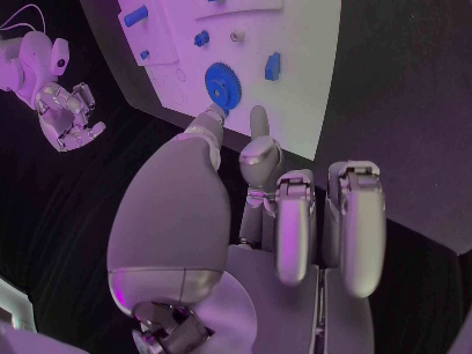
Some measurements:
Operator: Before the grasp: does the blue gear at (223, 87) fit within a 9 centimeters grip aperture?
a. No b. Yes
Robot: b
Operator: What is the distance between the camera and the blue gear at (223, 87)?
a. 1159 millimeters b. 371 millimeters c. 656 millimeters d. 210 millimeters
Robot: d
